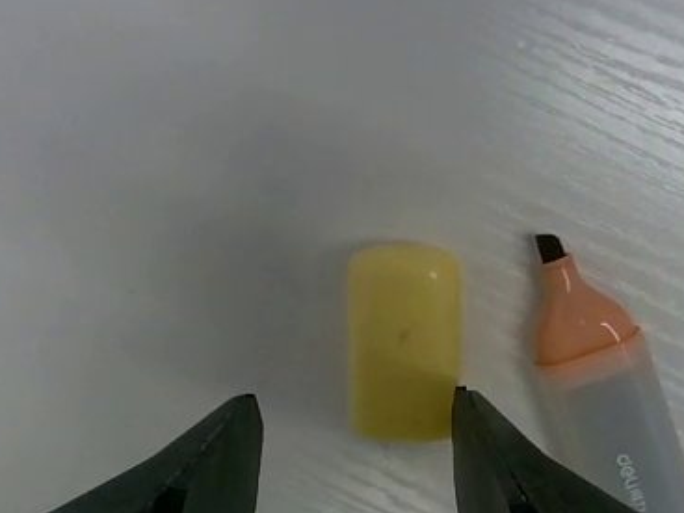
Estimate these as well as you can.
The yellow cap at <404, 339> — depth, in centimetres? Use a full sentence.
The yellow cap at <404, 339> is at a depth of 15.1 cm.

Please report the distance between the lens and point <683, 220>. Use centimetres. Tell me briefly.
Point <683, 220> has a depth from the camera of 15.3 cm.

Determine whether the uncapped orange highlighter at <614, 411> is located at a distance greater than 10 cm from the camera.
yes

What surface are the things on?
A pale, wood-grained surface

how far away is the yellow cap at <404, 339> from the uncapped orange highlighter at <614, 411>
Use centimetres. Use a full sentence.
The distance of the uncapped orange highlighter at <614, 411> from the yellow cap at <404, 339> is about 4.9 cm.

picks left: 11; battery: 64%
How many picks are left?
11 picks

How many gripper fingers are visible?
Two gripper fingers

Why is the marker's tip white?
The marker's tip is black, not white.

